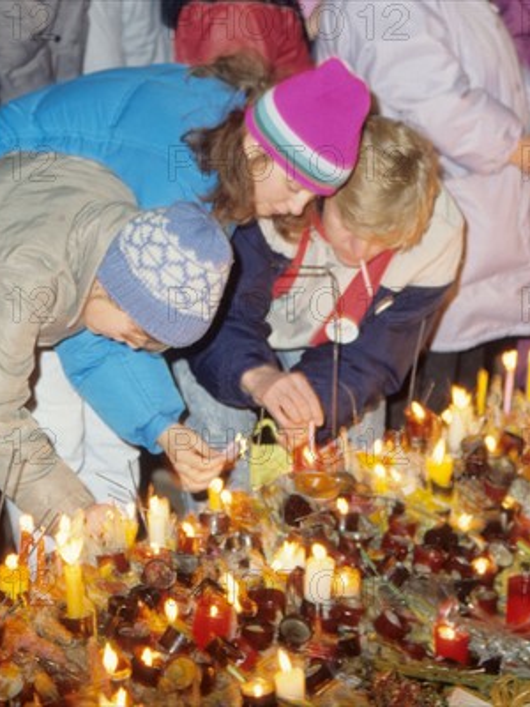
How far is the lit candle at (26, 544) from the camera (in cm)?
294.7
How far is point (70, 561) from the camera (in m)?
2.797
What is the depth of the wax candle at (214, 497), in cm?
324.0
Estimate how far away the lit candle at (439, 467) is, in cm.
342.4
